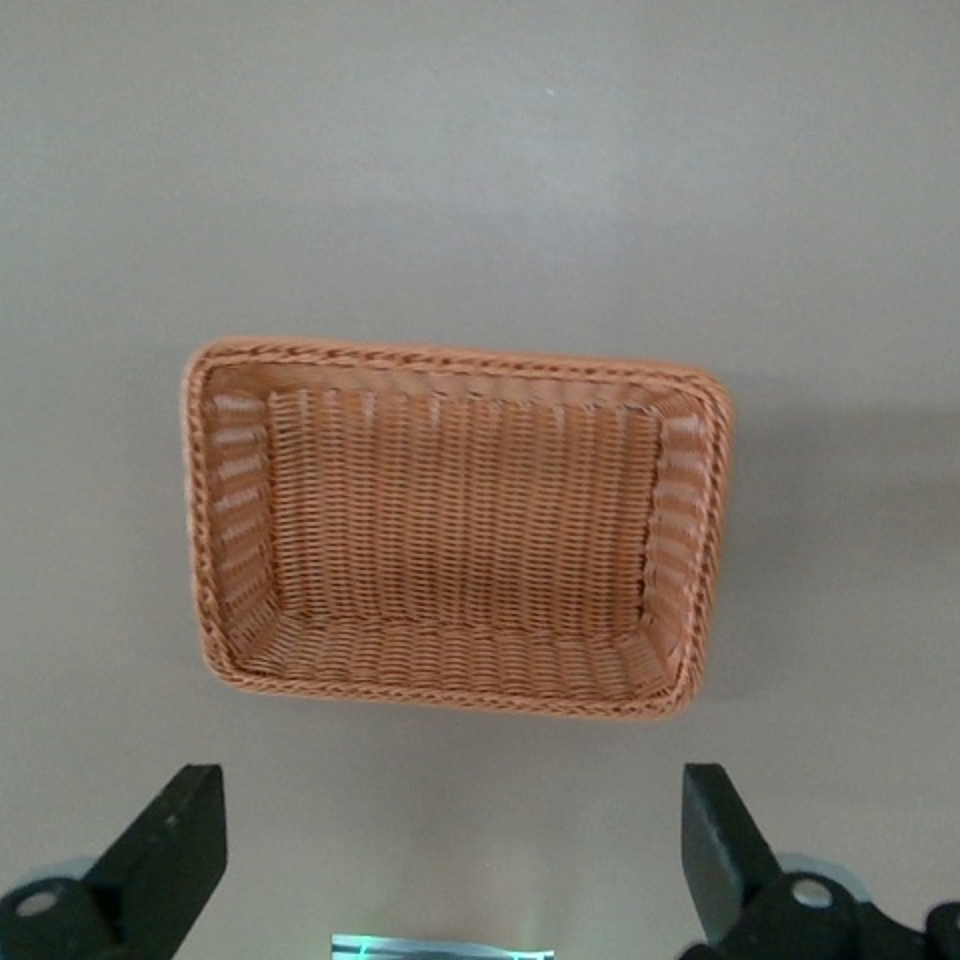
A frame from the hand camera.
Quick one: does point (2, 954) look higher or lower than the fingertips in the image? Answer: Lower
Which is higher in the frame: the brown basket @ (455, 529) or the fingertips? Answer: The brown basket @ (455, 529)
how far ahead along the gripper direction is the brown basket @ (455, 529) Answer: 39.6cm
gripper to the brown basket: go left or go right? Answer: Left
